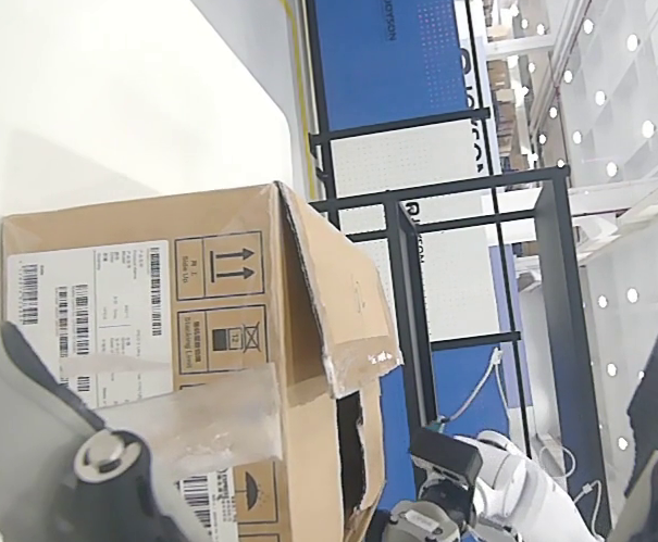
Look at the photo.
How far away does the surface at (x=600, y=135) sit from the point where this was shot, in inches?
It's about 209.5 in away.
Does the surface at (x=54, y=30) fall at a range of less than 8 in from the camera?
nope
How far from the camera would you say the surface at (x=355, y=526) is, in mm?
That's 388 mm.
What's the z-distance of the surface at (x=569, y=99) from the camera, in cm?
Maybe 541.0 cm.
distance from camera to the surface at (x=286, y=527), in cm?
Looks like 24.9 cm.
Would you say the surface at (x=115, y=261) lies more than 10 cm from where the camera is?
yep
